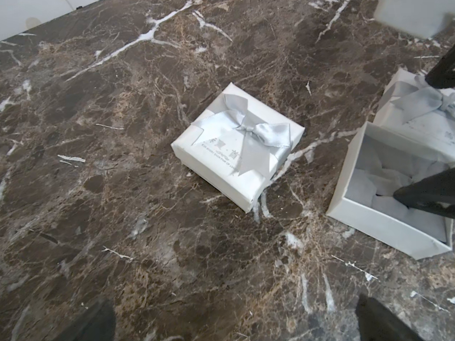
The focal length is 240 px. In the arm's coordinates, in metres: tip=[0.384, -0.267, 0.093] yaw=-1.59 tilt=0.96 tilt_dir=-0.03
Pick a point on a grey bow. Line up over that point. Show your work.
Grey bow: at (422, 99)
Where the gripper would land: (233, 311)
Gap right in the image ≈ 0.164 m
Gap up in the image ≈ 0.152 m
Image right, in the arm's axes = (cos(yaw), sin(yaw)) = (cos(-1.59), sin(-1.59)) = (-0.019, -1.000)
Image up, in the arm's axes = (-sin(yaw), cos(yaw)) = (1.000, -0.019)
Move = gap right · image right + gap up · image up = 0.164 · (-0.019, -1.000) + 0.152 · (1.000, -0.019) = (0.149, -0.167) m
New position = tip + move = (0.384, -0.267) + (0.149, -0.167) = (0.533, -0.434) m
Distance to move = √(0.149² + (-0.167)²) = 0.224 m
Lined up before the move (within 0.02 m)? 0.224 ≥ 0.02, so no
